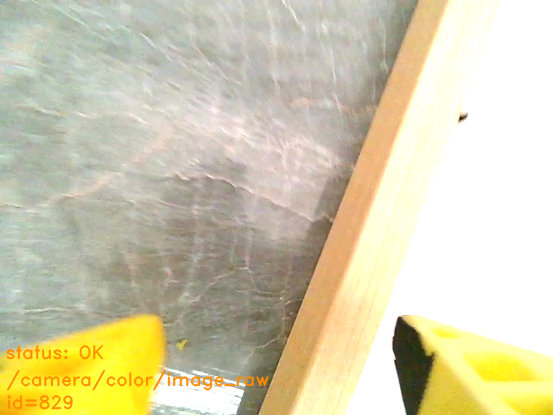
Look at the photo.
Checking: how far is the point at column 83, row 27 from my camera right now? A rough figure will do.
Around 11 cm

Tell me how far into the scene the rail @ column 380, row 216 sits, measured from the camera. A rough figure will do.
Around 11 cm

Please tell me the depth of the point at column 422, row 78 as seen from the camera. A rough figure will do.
Around 11 cm

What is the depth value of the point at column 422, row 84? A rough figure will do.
Around 11 cm

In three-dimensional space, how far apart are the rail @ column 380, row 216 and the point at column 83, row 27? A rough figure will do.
Around 11 cm

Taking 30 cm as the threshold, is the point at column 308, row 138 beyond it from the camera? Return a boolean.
False

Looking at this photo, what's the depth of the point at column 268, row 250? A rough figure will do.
Around 13 cm

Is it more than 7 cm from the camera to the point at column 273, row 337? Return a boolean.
True

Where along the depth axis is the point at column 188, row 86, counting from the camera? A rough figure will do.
Around 12 cm

